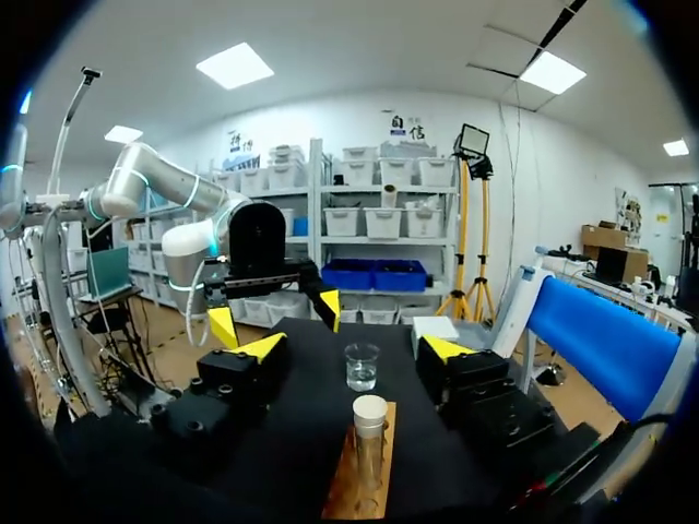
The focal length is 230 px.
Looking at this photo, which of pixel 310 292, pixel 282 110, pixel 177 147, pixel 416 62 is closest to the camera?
pixel 310 292

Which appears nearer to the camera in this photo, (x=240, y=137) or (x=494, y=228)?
(x=494, y=228)

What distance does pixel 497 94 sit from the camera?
1754mm

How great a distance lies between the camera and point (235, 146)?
2.415 m

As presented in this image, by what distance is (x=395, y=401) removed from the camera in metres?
0.366

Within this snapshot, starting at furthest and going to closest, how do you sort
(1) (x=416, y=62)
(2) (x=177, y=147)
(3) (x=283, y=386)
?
(2) (x=177, y=147), (1) (x=416, y=62), (3) (x=283, y=386)

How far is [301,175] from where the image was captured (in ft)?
6.838

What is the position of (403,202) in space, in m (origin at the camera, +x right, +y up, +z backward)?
(0.433, 0.470, -1.970)

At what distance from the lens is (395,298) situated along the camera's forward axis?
2172 millimetres

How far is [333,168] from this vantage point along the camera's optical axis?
7.503ft

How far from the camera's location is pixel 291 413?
32.8 cm

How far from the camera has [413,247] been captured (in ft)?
7.630

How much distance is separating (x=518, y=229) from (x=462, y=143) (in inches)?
53.70

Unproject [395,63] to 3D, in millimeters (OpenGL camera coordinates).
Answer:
(393, 1817, -1594)

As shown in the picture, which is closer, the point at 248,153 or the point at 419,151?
the point at 419,151

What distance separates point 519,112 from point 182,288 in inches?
123.33

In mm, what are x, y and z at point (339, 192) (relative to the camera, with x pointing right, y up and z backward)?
(-147, 605, -2154)

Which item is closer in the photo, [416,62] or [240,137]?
[416,62]

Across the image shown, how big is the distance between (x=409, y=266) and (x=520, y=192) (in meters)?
1.582

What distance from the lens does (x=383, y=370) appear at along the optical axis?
0.469m

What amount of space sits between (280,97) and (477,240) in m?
2.770

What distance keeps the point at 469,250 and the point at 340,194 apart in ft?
4.699

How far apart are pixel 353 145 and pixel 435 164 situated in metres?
0.976
